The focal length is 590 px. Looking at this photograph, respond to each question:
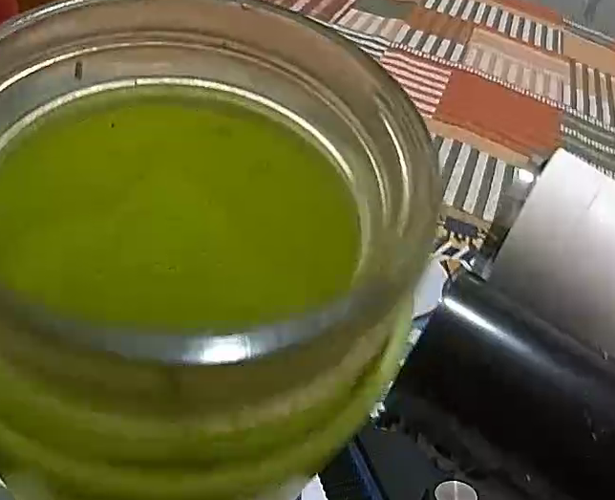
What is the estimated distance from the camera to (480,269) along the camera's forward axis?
0.25 meters

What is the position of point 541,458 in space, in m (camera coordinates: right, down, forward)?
(0.086, 0.071, 0.187)

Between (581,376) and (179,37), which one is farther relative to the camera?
(581,376)

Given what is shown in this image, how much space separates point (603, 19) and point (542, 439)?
1676 millimetres

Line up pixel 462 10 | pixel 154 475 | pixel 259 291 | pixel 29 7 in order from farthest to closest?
pixel 462 10, pixel 29 7, pixel 259 291, pixel 154 475

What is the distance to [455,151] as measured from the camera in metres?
0.71

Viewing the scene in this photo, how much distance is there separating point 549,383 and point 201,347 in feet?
0.55

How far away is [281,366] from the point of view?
59 mm

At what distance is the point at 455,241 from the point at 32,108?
27.2cm

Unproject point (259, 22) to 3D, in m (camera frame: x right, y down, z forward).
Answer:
(-0.007, -0.037, 0.092)

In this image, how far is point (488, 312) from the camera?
20.3cm

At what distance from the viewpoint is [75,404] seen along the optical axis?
0.186 ft

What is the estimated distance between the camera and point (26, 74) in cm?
8.3

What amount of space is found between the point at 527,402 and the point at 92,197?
0.518ft

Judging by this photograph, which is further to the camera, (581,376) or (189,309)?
(581,376)

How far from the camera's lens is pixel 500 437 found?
0.633 feet

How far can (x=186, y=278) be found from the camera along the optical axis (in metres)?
0.11

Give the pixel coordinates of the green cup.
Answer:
(167, 289)
